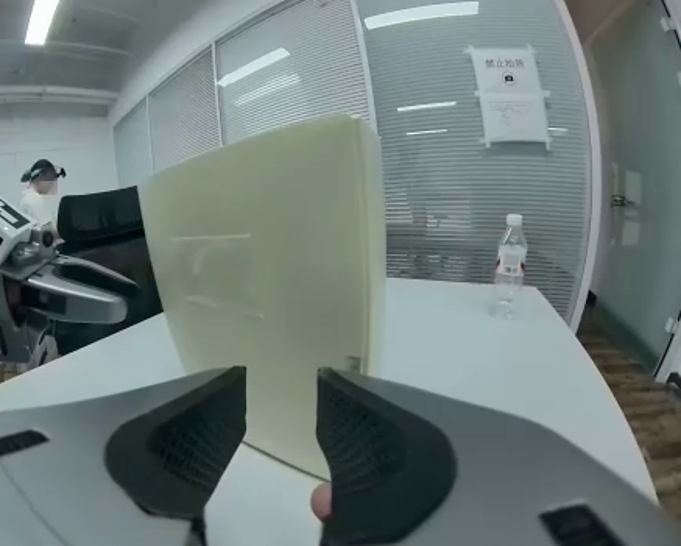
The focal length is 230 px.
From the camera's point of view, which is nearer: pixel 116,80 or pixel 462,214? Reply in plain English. Looking at pixel 116,80 and pixel 462,214, the camera sits closer to pixel 462,214.
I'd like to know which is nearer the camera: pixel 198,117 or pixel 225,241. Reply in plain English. Depth-wise, of pixel 198,117 and pixel 225,241, the nearer is pixel 225,241.
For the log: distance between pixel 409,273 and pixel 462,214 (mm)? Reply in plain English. The Euclidean distance from pixel 409,273 to pixel 462,214 measures 403 millimetres.
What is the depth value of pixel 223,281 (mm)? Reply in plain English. Pixel 223,281 lies at roughly 172 millimetres from the camera.
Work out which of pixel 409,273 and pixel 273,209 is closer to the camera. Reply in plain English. In this photo, of pixel 409,273 and pixel 273,209, the one closer to the camera is pixel 273,209.
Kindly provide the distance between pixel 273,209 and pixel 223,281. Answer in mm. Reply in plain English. Straight-line distance, pixel 273,209 to pixel 223,281: 78 millimetres.
